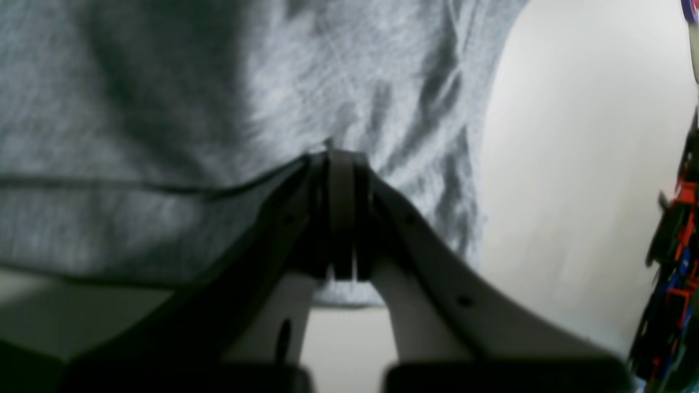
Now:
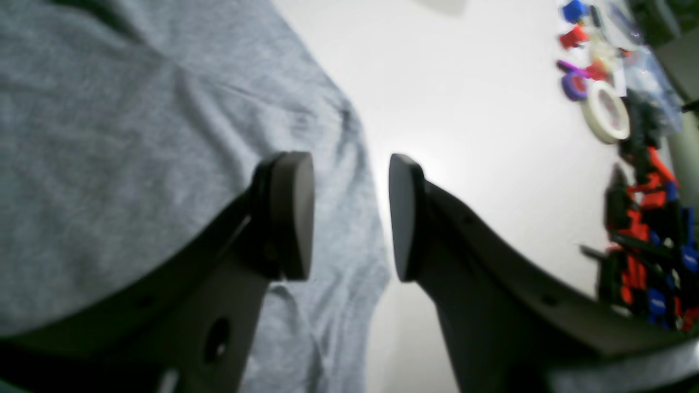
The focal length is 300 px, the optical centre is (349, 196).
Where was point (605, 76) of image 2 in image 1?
out of view
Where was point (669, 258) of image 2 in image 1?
out of view
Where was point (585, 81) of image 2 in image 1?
out of view
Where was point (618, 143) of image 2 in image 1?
out of view
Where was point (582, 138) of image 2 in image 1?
out of view
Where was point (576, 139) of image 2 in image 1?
out of view
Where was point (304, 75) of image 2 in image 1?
out of view
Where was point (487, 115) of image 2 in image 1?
out of view
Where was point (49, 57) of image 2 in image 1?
out of view
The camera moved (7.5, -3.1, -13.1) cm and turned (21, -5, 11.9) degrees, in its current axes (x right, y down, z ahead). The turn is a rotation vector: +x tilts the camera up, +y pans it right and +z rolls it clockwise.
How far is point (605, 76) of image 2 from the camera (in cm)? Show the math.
Match in image 1: out of view, so can't triangulate
Depth by eye ≈ 58.5 cm
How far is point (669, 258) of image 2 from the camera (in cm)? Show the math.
Match in image 1: out of view, so can't triangulate
Depth by eye ≈ 41.6 cm
